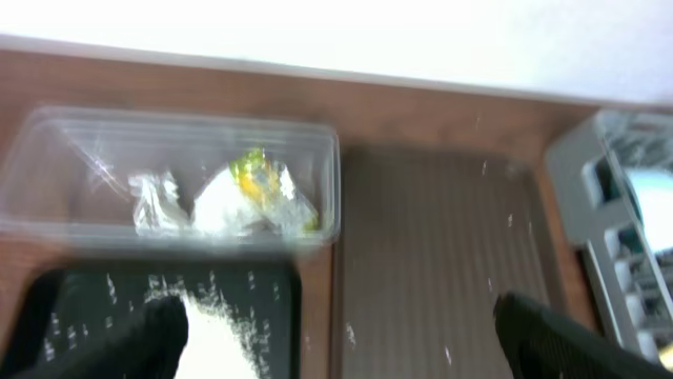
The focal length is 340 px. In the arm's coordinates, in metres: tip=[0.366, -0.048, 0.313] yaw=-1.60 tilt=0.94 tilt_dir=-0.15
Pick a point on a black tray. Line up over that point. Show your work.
Black tray: pixel (68, 295)
Spot straight below the gripper: (290, 351)
Gap right in the image ~ -0.242 m
Gap up in the image ~ 0.050 m
Image right, in the arm's axes = (cos(yaw), sin(yaw)) = (cos(-1.60), sin(-1.60)) = (-0.029, -1.000)
Image up, in the arm's axes = (-sin(yaw), cos(yaw)) = (1.000, -0.029)
Move = gap right * image right + gap up * image up = -0.242 * (-0.029, -1.000) + 0.050 * (1.000, -0.029) = (0.057, 0.241) m
Goal = tip + move = (0.366, -0.048) + (0.057, 0.241) = (0.423, 0.193) m
Distance to move = sqrt(0.057**2 + 0.241**2) = 0.248 m
Lined up to begin with (within 0.02 m)? 0.248 >= 0.02, so no
